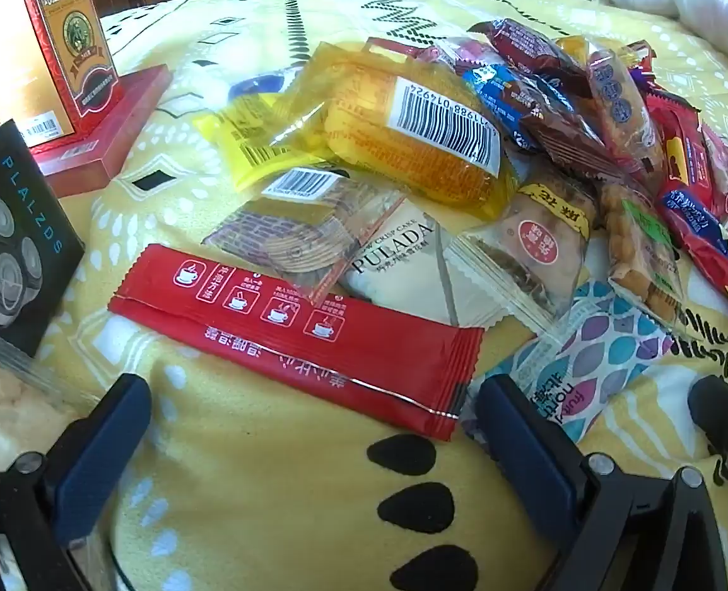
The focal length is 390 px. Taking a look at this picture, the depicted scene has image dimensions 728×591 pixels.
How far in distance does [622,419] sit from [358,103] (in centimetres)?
14.9

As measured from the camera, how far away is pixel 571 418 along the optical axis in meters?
0.095

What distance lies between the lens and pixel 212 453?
9.1 centimetres

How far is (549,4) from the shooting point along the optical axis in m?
0.444

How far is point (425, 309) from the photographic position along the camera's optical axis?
12.3cm

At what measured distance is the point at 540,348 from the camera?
113 millimetres

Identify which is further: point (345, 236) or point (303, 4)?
point (303, 4)

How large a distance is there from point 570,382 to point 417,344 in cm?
4.9

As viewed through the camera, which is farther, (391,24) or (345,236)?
(391,24)

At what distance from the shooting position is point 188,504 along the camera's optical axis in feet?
0.264

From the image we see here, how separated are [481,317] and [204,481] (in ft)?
0.311

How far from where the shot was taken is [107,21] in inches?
26.39

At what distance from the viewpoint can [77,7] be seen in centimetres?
14.1

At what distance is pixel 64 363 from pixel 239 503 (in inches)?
3.36

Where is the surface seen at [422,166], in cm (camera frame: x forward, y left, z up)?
(15.2, -2.5, 5.2)

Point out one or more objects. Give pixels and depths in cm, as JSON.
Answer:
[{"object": "PULADA crisp cake pack", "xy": [393, 253], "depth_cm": 13.7}, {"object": "long red coffee sachet", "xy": [295, 335], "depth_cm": 11.4}, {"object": "yellow patterned bedspread", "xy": [264, 505], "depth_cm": 8.2}, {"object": "yellow corn packet", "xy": [415, 133], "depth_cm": 14.6}, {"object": "red tea box", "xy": [43, 45], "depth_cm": 13.3}, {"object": "leaf-patterned wrapper", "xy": [592, 354], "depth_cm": 10.8}]

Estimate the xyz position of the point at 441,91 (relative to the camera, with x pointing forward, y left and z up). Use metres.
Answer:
(0.153, -0.037, 0.089)

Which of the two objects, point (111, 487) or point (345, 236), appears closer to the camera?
point (111, 487)
